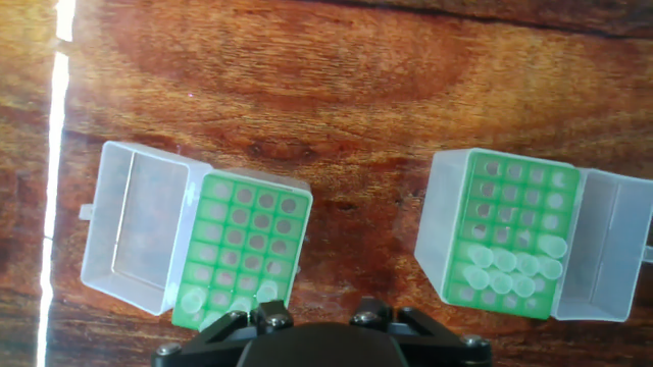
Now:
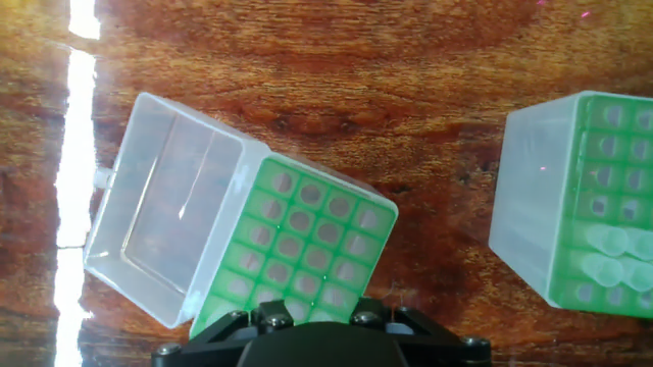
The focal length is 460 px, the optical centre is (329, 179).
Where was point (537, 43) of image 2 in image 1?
[460, 98]
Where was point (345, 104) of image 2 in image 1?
[308, 137]
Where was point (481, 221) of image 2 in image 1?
[409, 236]
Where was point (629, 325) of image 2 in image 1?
[522, 325]
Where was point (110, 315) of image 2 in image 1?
[102, 298]
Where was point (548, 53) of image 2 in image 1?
[469, 107]
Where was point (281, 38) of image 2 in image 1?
[259, 81]
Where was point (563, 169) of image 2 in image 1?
[457, 203]
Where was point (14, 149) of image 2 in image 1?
[30, 157]
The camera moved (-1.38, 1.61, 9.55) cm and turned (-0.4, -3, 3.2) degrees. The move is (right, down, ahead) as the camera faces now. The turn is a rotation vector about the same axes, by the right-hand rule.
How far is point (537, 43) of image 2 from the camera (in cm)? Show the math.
Match in image 1: (460, 98)
Lens distortion: small
Without the rotation = (460, 98) rotated by (0.4, 3, -3.2) degrees = (482, 85)
Shift in x = 482 - 537 = -55 px
Pixels from centre = 482 - 329 = 153 px
Depth = (focal length × move right - pixels from centre × move ahead) / shift = (460 × (-1.38) - 153 × 9.55) / (-55) = (-634.8 - 1461.15) / (-55) = -2095.95 / (-55) = 38.1 cm
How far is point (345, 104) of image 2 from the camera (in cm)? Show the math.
Match in image 1: (308, 137)
Lens distortion: small
Without the rotation = (308, 137) rotated by (0.4, 3, -3.2) degrees = (330, 134)
Shift in y = 134 - 104 = 30 px
Pixels from centre = 134 - 179 = -45 px
Depth = (focal length × move down - pixels from centre × move ahead) / shift = (460 × 1.61 - (-45) × 9.55) / 30 = (740.6 - (-429.75)) / 30 = 1170.35 / 30 = 39.0 cm
